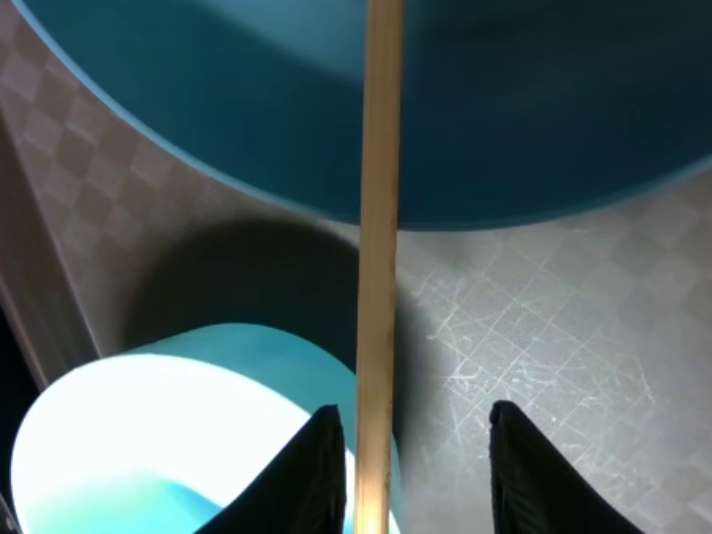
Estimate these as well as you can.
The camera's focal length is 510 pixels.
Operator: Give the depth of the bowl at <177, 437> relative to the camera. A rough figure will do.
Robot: ~20 centimetres
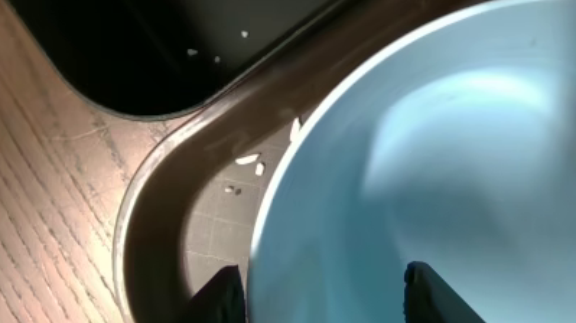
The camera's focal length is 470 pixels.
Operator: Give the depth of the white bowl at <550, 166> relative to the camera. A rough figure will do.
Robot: ~12 centimetres
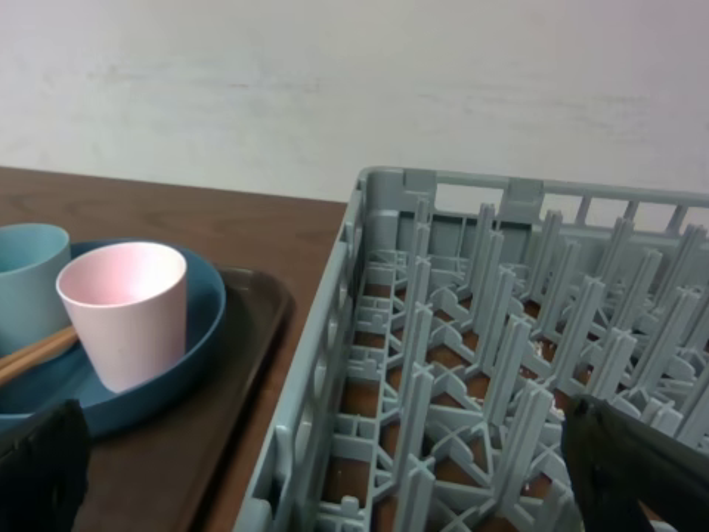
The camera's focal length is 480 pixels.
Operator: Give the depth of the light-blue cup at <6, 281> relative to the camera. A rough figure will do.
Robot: ~27 centimetres
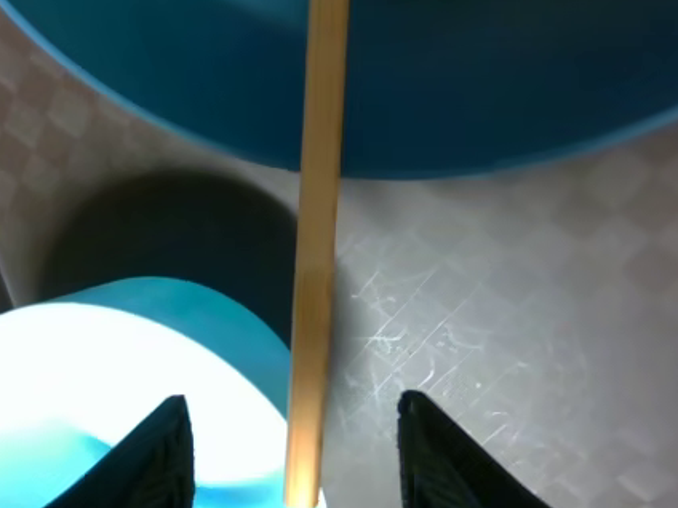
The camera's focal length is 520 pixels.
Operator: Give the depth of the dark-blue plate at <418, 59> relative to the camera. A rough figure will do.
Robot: ~13 centimetres
